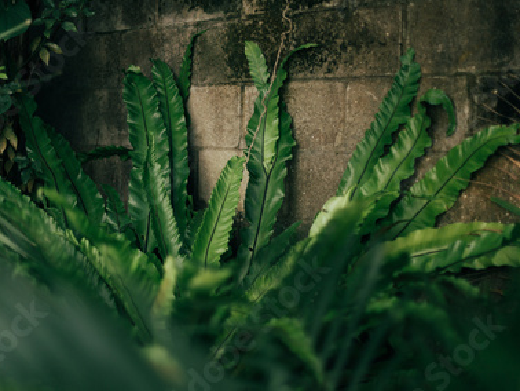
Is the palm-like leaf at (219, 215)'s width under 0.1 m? Yep
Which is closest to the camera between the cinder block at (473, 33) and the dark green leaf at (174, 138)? Should be the cinder block.
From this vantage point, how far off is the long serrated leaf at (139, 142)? Around 1.98 m.
